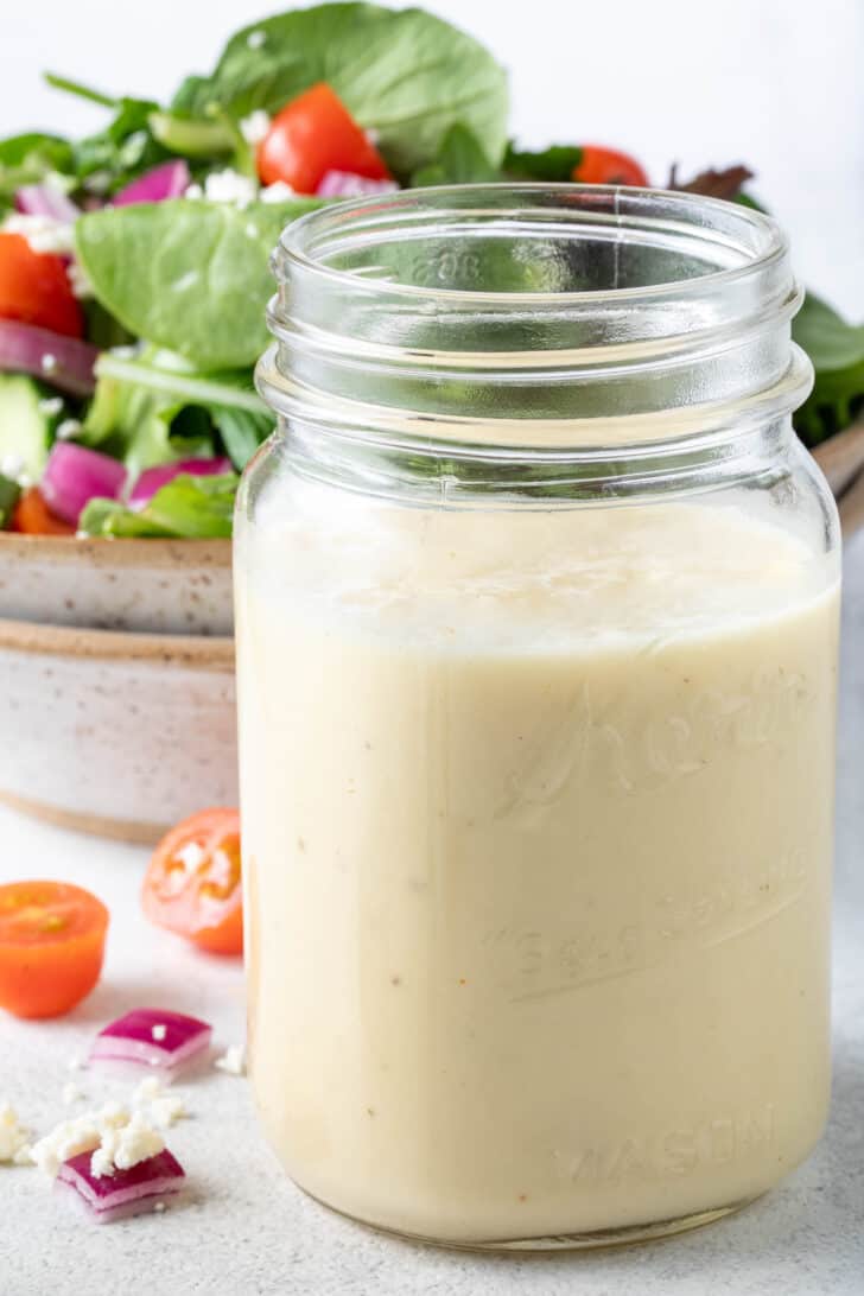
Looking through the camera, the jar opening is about 0.394 m away.
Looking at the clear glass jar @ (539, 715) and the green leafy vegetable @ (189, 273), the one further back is the green leafy vegetable.
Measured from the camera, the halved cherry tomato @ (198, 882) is 0.522 m away.
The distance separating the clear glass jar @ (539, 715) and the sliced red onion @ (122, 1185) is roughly 0.096 m.
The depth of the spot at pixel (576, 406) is 0.398 m.
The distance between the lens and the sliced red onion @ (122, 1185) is 0.440 m.
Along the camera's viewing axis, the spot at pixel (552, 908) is 0.406 m out.
